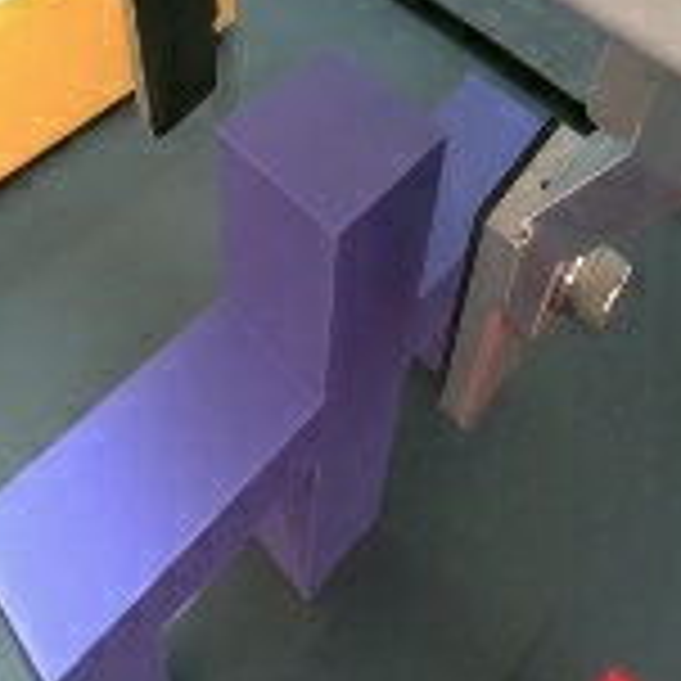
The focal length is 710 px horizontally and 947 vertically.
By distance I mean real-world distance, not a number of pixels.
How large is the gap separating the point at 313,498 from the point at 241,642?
44 millimetres

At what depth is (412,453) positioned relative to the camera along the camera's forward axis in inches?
8.52

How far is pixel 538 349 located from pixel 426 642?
0.09 meters

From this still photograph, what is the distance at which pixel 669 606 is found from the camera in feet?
0.66

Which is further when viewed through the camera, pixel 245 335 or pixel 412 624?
pixel 412 624

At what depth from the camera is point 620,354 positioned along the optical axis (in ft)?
0.80

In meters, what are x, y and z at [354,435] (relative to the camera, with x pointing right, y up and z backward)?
(0.003, -0.016, -0.159)

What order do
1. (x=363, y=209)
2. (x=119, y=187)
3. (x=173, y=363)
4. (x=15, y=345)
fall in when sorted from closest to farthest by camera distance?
(x=363, y=209) → (x=173, y=363) → (x=15, y=345) → (x=119, y=187)

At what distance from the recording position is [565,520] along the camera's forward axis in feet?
0.69

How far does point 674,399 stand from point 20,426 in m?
0.21

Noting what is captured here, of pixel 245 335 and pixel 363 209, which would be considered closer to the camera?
pixel 363 209

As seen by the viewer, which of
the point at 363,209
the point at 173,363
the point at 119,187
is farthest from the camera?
the point at 119,187

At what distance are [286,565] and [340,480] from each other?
0.109 ft

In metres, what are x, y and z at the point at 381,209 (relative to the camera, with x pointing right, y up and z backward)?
(0.007, 0.017, -0.122)

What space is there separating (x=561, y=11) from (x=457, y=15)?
0.146 ft

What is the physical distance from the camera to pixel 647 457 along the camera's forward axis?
0.736ft

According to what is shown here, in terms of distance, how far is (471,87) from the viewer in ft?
0.64

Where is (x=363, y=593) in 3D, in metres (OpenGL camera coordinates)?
(0.006, -0.052, -0.192)

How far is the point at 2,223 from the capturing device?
24.7 centimetres

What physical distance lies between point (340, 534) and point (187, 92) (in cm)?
9.2

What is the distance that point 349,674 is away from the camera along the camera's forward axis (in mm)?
180

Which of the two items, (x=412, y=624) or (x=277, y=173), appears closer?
(x=277, y=173)

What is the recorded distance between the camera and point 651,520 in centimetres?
21.3
